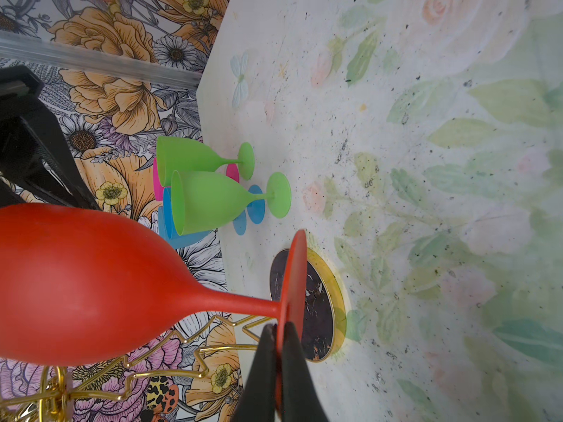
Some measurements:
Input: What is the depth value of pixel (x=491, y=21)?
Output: 16.9 cm
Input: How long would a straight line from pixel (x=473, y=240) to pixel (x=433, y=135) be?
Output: 8.7 cm
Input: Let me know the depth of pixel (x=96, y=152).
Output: 60.8 cm
